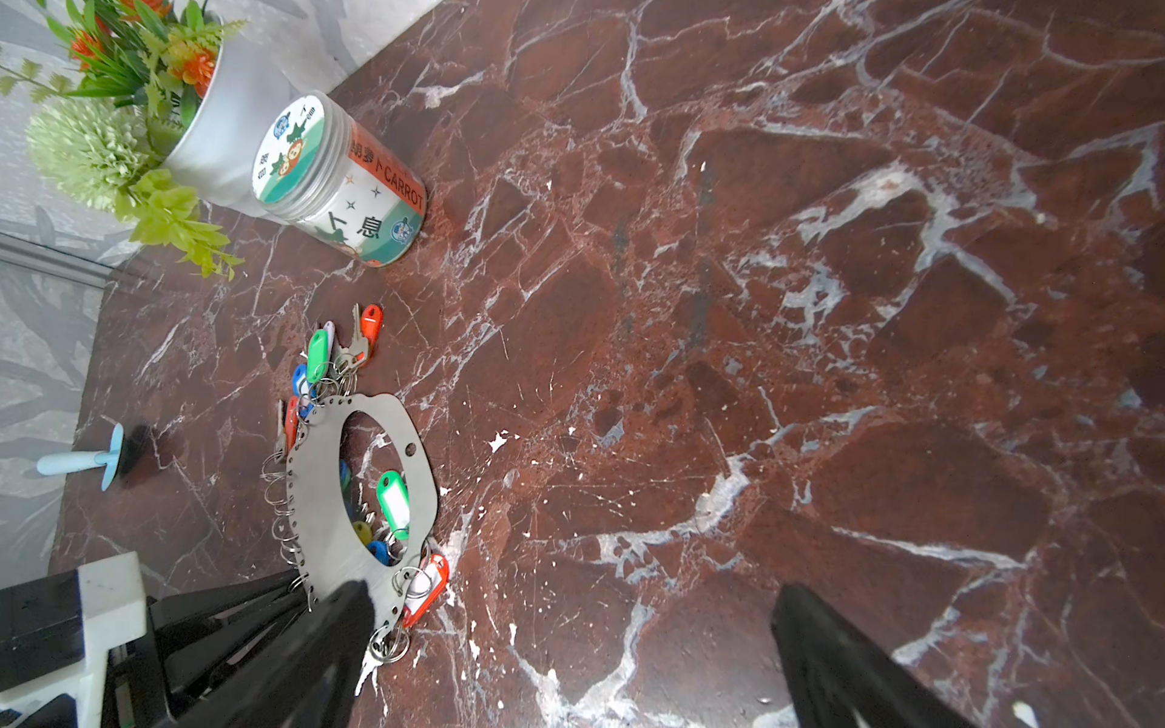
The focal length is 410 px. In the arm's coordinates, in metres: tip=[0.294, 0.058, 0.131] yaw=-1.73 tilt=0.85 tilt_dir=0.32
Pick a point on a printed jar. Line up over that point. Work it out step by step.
Printed jar: at (329, 180)
Going straight down, the gripper lands at: (679, 540)
Offset right in the image ≈ -0.192 m
Offset up in the image ≈ 0.203 m
Image right, in the arm's axes = (cos(yaw), sin(yaw)) = (cos(-1.73), sin(-1.73)) = (-0.159, -0.987)
Image up, in the arm's axes = (-sin(yaw), cos(yaw)) = (0.987, -0.159)
Move = offset right × image right + offset up × image up = -0.192 × (-0.159, -0.987) + 0.203 × (0.987, -0.159) = (0.231, 0.157) m
Target = tip + move = (0.294, 0.058) + (0.231, 0.157) = (0.525, 0.215) m
Length of the move = √(0.231² + 0.157²) = 0.279 m
Lined up to begin with (within 0.02 m)? 0.279 ≥ 0.02, so no
